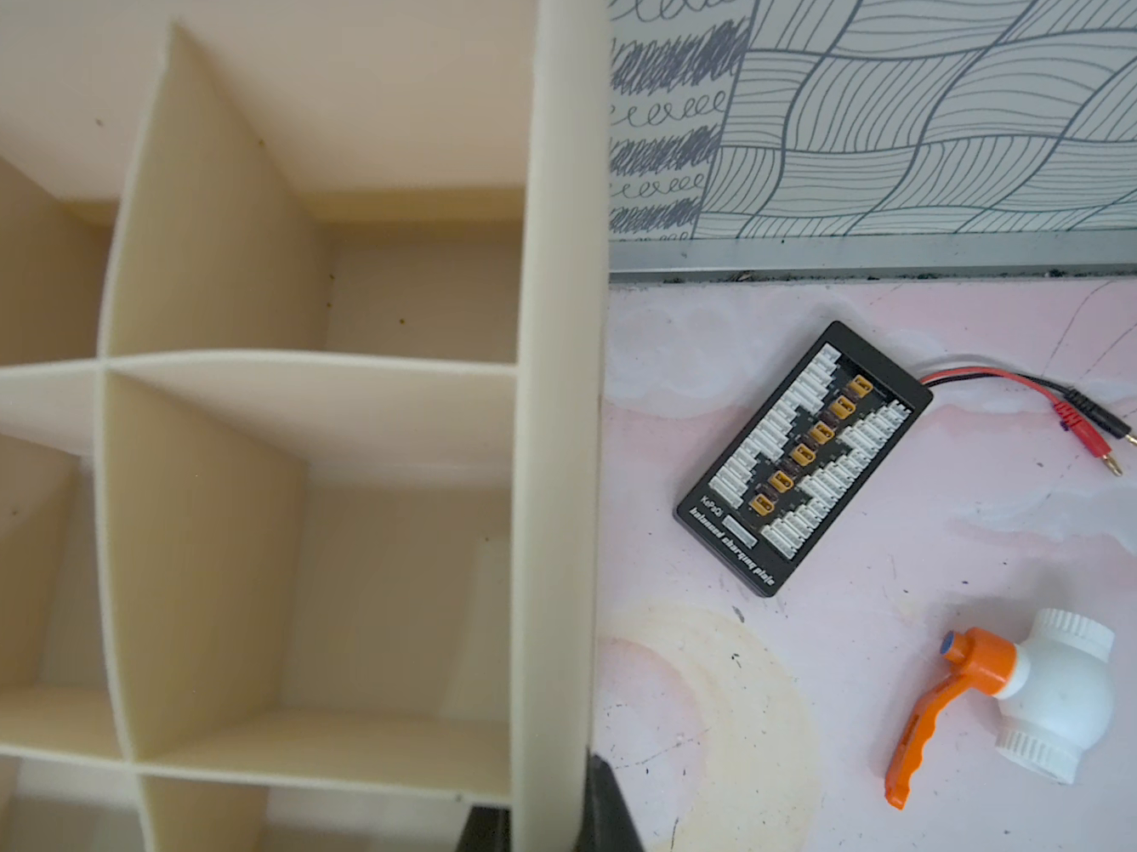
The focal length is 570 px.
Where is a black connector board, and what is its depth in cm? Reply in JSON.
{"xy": [764, 502], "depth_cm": 31.9}
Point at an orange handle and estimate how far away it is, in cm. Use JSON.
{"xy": [980, 655], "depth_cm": 28.8}
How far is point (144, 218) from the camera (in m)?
0.10
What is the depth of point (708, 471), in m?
0.33
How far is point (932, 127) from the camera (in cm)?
28.8
